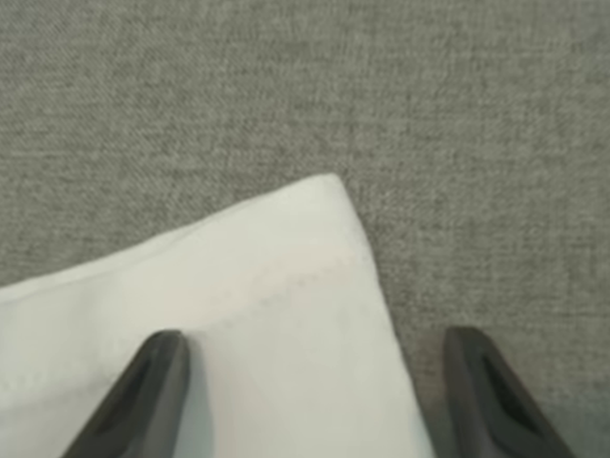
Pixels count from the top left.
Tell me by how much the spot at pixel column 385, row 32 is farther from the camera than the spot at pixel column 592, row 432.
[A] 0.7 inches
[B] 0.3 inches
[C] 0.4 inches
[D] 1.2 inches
[D] 1.2 inches
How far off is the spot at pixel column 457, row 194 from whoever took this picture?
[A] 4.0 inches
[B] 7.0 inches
[A] 4.0 inches
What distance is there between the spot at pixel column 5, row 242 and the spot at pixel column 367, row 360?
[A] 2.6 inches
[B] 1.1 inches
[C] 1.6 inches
[A] 2.6 inches
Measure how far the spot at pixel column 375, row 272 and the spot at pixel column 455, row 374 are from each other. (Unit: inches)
0.8 inches
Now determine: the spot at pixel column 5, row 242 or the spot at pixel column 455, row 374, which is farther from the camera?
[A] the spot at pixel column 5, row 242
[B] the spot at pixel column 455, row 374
[A] the spot at pixel column 5, row 242
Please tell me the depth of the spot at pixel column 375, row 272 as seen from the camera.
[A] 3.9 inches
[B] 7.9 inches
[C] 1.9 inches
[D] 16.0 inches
[A] 3.9 inches
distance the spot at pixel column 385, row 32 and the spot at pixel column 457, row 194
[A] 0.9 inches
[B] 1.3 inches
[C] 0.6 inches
[B] 1.3 inches
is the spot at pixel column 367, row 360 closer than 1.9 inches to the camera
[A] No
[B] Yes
[A] No
